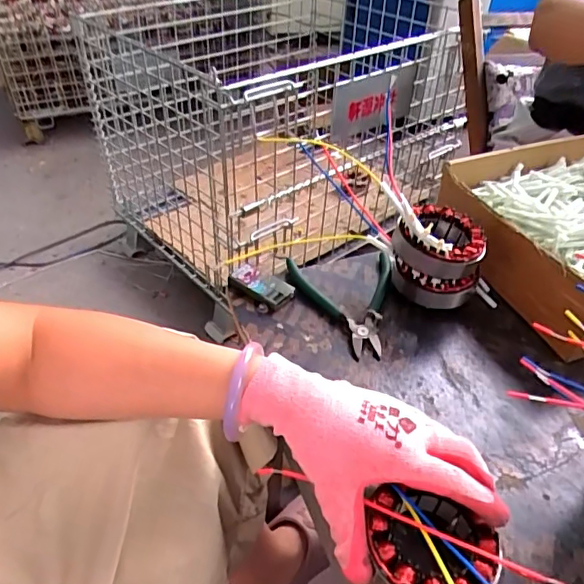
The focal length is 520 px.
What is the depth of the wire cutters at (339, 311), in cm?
54.3
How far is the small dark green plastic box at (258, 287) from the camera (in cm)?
55.3
